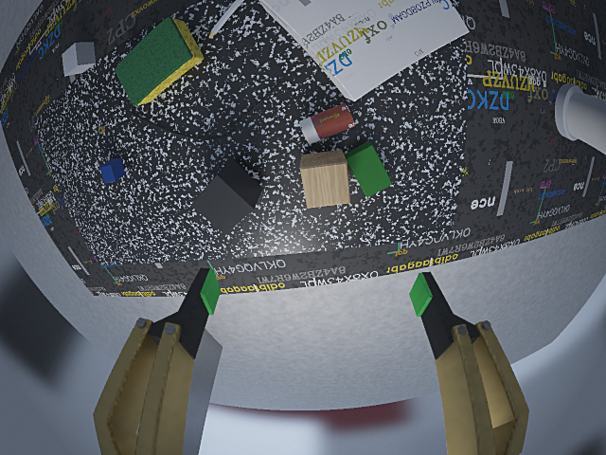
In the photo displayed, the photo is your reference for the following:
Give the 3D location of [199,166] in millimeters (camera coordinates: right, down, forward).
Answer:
(-126, -75, 263)

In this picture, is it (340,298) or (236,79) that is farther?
(340,298)

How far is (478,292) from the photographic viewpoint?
138.3 centimetres

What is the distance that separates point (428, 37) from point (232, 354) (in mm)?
2442

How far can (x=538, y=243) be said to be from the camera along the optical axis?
1109 millimetres

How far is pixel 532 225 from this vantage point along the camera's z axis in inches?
11.30

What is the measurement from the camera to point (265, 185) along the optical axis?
10.88 inches

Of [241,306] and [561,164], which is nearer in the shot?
[561,164]

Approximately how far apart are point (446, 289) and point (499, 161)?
1410mm

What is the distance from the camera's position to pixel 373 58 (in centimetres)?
14.4

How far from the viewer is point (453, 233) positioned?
305mm

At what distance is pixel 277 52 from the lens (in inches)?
7.49

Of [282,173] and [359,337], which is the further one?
[359,337]

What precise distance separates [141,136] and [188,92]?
3.56 inches

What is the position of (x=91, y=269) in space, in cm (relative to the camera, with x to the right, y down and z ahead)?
(-51.0, 10.2, 40.3)

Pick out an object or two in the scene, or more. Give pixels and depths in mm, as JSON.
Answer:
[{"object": "box", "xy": [366, 35], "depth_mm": 133}, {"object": "battery", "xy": [327, 123], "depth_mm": 209}, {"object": "block", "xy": [325, 178], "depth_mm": 222}, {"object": "sponge", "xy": [158, 61], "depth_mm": 162}, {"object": "cube", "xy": [112, 170], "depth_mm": 238}]

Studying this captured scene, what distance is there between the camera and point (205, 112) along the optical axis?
22.6cm

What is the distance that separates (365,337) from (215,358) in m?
1.280
